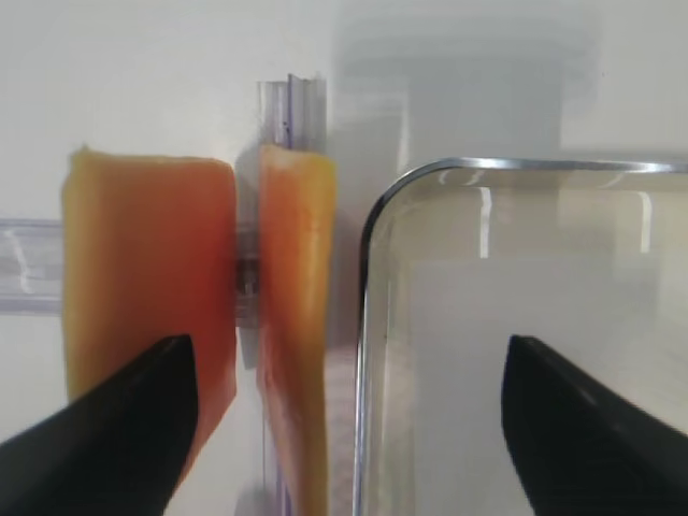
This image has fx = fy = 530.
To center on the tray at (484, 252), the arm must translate right.
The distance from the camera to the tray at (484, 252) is 192 millimeters.
